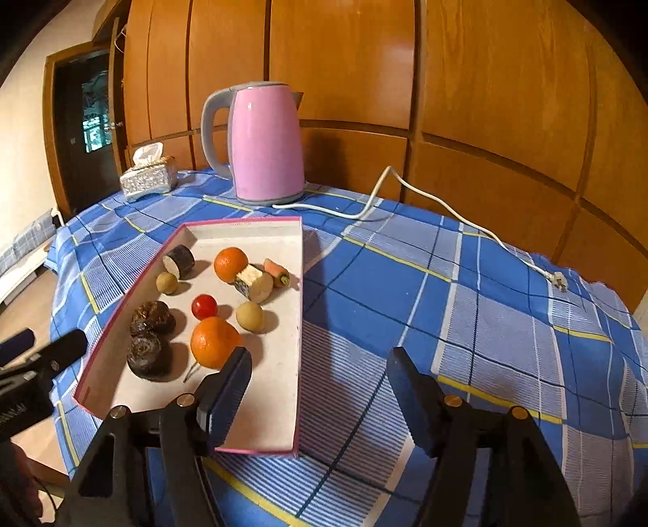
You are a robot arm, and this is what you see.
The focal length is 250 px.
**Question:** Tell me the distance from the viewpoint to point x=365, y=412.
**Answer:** It's 16.6 centimetres away.

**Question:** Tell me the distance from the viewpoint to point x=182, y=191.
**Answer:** It's 58.9 centimetres away.

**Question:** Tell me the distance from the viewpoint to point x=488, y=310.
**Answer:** It's 25.8 centimetres away.

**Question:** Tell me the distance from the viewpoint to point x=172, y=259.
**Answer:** It's 25.7 centimetres away.

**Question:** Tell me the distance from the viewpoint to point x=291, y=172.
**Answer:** It's 43.7 centimetres away.

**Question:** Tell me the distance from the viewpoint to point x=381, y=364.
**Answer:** It's 20.4 centimetres away.

